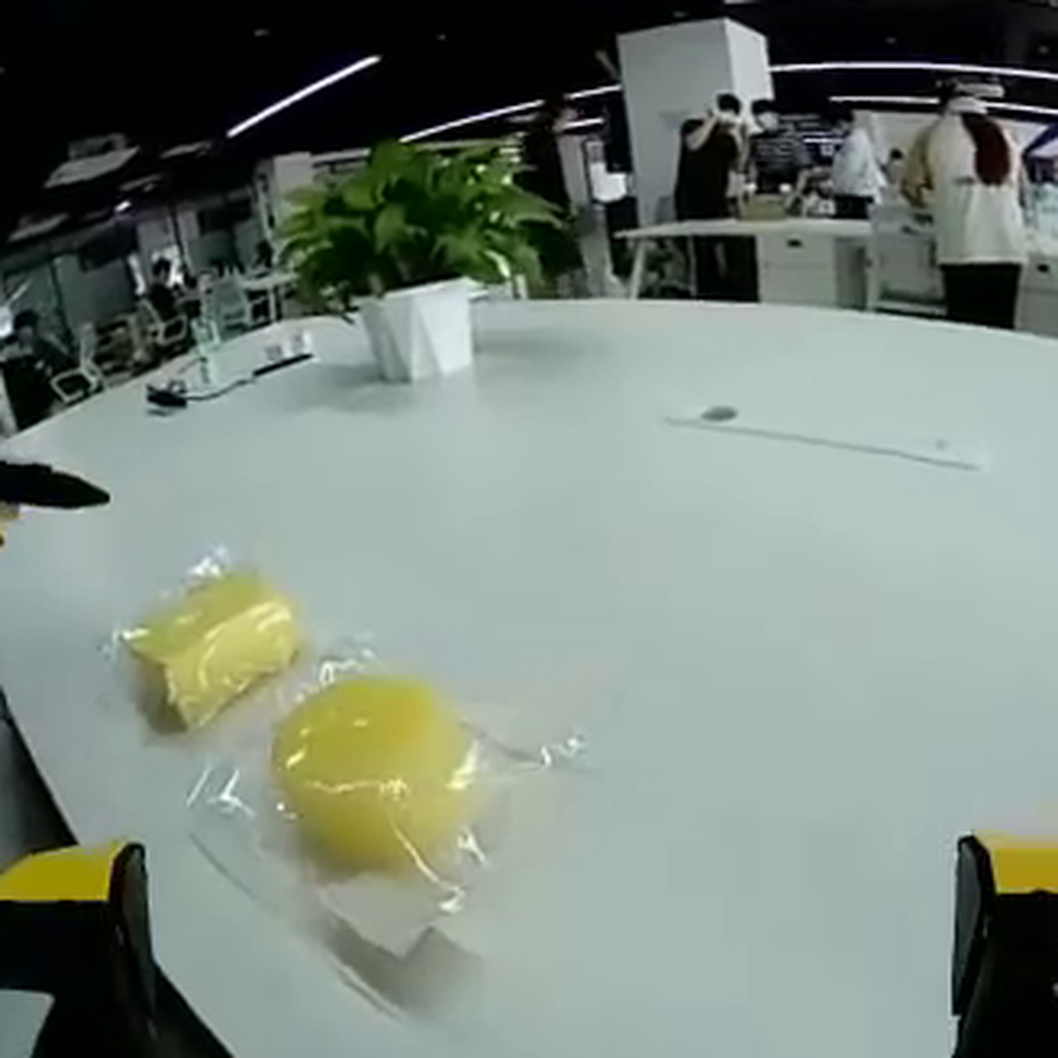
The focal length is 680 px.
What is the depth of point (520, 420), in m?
0.676
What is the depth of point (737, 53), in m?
4.356
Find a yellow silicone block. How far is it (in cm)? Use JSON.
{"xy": [372, 756], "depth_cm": 23.8}
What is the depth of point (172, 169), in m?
5.031
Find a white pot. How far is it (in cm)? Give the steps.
Pixel: (414, 324)
Edges: (371, 344), (469, 323)
Size in the image = sqrt((469 - 371)^2 + (344 - 323)^2) = 100 px
Physical size: about 13.4 cm
Depth = focal length * physical size / size in the image = 680 * 13.4 / 100 = 91.1 cm
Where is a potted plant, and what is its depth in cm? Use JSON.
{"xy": [395, 243], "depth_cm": 75.6}
